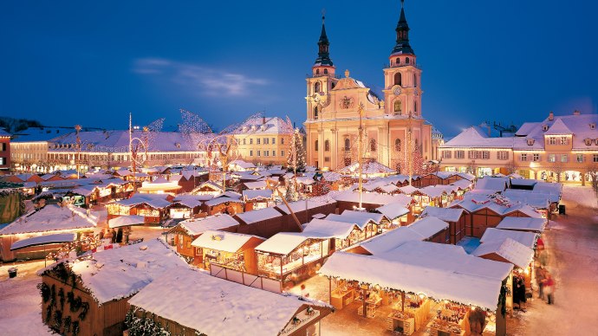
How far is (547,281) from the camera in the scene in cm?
1492

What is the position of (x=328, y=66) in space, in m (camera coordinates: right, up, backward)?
(5.61, 19.12, -75.31)

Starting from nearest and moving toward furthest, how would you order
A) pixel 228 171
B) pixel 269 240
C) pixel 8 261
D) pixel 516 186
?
pixel 269 240 → pixel 8 261 → pixel 516 186 → pixel 228 171

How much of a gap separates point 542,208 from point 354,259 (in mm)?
20999

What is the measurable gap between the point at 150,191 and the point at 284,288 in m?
27.8

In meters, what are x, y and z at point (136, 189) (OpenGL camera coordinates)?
(-18.52, -2.42, -45.72)

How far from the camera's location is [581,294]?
1562 cm

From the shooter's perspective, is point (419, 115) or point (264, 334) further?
point (419, 115)

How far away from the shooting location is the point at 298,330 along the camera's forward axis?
9.51 meters

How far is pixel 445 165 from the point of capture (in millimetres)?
65125

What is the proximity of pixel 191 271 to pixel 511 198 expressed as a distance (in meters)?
27.1

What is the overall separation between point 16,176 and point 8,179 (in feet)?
4.65

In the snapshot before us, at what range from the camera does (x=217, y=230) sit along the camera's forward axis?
20.0 m

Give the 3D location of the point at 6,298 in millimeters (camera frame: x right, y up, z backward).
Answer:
(-11873, -5295, -16281)

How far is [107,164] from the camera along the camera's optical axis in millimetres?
74812

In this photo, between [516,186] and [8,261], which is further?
[516,186]

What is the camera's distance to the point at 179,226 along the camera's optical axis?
66.5 ft

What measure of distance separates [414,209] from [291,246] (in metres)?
20.2

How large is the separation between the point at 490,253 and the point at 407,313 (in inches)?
160

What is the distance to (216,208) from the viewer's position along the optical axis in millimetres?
32094

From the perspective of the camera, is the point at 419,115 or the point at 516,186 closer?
the point at 516,186

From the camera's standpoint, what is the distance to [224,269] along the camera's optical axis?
12.1 metres

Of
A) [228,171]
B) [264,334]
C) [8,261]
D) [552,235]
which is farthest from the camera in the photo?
[228,171]
